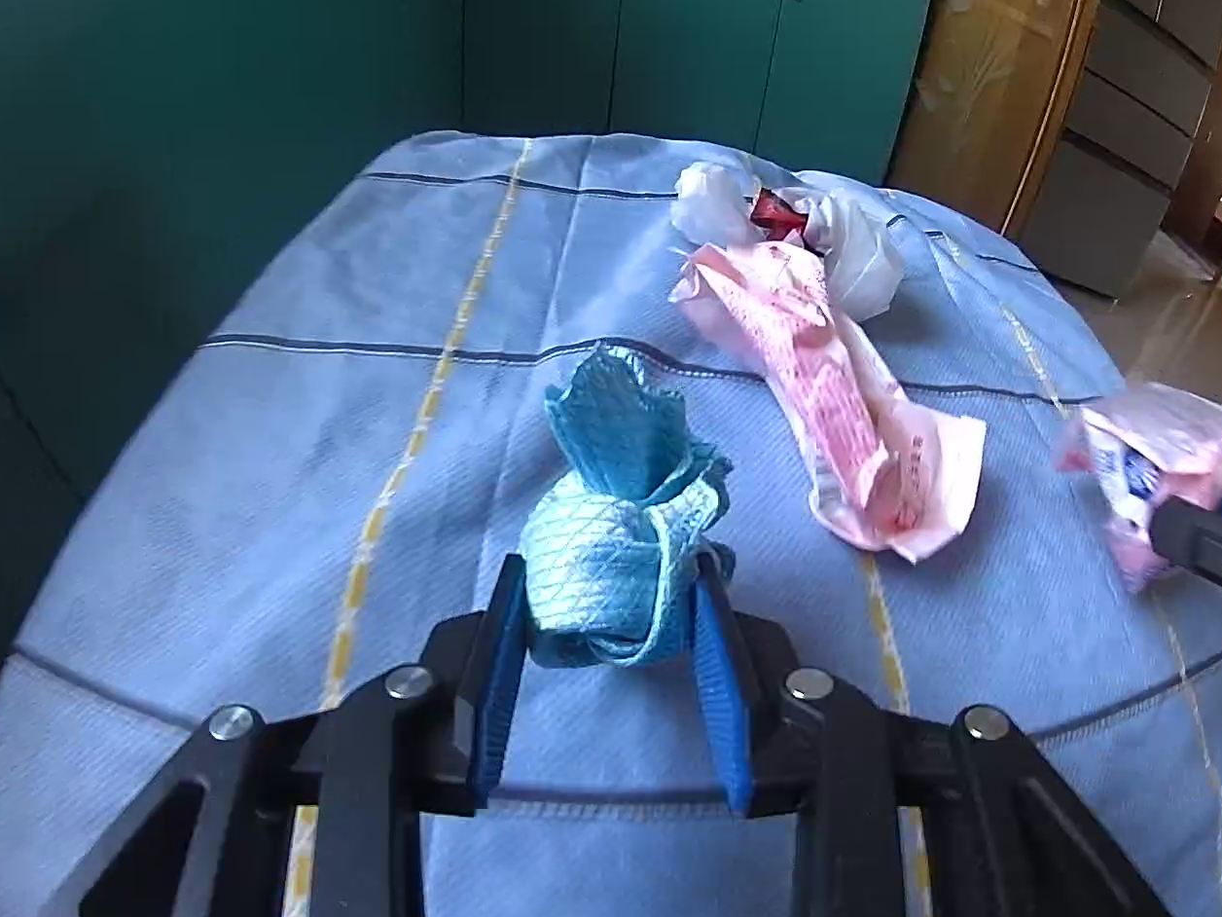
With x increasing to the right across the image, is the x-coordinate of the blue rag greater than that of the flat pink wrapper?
no

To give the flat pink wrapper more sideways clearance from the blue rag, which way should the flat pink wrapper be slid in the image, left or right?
right

